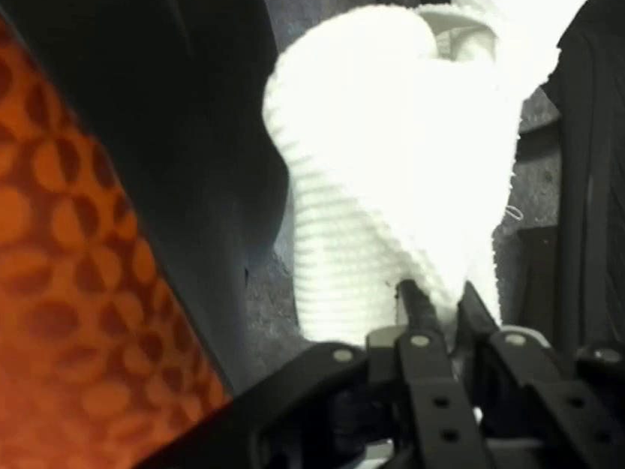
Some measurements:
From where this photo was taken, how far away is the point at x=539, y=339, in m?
Maybe 0.127 meters.
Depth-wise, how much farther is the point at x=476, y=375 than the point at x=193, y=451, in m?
Just about 0.047 meters.
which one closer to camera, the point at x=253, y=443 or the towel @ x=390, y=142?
The point at x=253, y=443 is closer to the camera.
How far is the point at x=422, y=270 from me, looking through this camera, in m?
It's roughly 0.161 meters from the lens.
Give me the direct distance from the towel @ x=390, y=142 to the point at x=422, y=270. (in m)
I get 0.039 meters.
